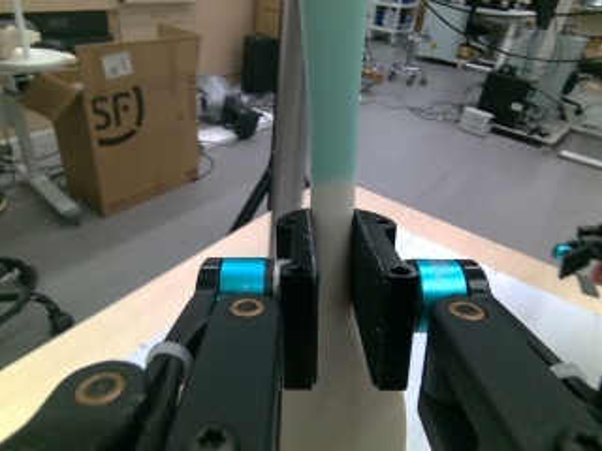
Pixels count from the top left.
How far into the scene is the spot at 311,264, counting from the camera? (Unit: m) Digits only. 0.079
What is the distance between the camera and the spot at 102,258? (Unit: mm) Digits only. 1496
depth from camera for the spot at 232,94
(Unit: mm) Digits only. 2591
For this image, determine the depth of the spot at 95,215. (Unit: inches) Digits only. 67.5
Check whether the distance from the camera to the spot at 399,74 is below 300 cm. no
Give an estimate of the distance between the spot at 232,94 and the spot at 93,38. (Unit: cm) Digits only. 87.7
